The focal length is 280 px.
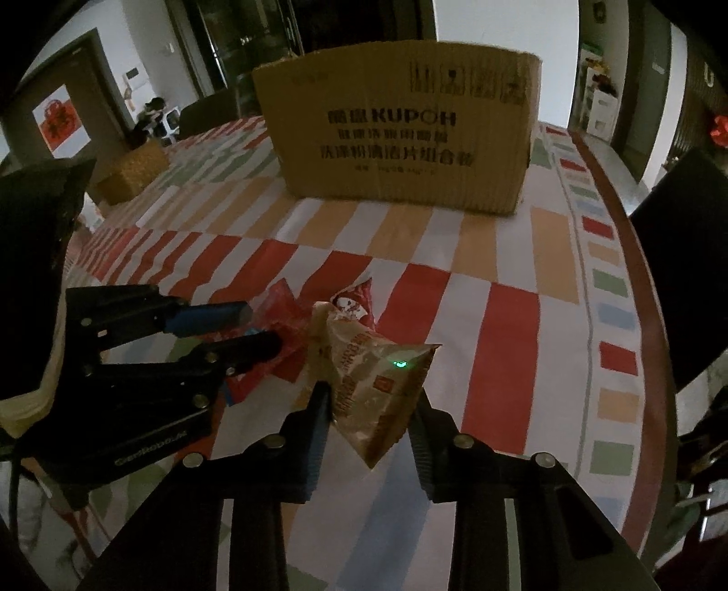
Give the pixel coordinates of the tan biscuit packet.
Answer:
[369, 382]

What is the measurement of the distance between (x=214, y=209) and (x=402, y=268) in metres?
0.272

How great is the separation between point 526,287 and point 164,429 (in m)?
0.229

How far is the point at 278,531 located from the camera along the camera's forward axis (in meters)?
0.047

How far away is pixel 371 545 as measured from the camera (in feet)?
0.379

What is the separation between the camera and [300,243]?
0.244 m

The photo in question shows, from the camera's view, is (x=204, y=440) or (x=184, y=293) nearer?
(x=204, y=440)

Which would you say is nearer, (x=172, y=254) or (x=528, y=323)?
(x=528, y=323)

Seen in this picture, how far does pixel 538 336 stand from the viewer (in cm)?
16.6

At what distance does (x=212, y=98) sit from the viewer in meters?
0.605

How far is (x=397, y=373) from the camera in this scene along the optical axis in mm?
100

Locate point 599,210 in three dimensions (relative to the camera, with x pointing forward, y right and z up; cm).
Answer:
(22.3, 26.2, 11.7)

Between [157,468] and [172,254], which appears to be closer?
[157,468]

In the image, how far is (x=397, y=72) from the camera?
14.4cm

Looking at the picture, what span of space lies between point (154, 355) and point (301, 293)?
15.6 cm

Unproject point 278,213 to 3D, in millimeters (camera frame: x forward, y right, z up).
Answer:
(277, -96, 107)

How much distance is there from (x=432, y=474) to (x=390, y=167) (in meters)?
0.229

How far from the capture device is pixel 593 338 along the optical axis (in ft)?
0.510
